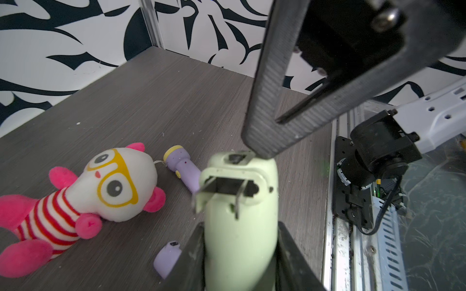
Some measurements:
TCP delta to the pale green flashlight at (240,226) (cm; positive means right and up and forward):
[0.1, 2.9, -1.8]
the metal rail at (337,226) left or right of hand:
right
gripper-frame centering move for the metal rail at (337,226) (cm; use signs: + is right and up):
[18.9, -18.8]
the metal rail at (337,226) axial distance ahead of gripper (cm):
14.2
